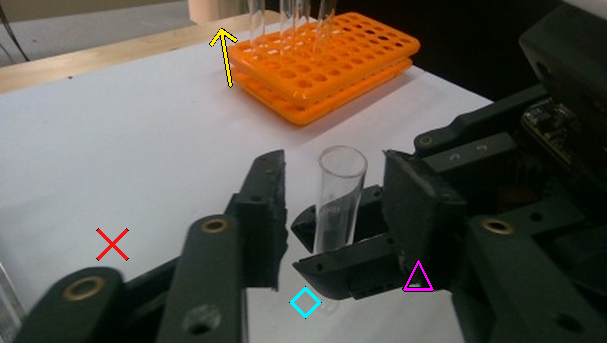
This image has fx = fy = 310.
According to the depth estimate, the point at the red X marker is 213mm from the camera.
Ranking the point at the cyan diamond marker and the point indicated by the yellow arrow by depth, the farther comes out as the point indicated by the yellow arrow.
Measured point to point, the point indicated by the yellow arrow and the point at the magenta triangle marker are 540mm apart.
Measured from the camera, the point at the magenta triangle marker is 78mm away.
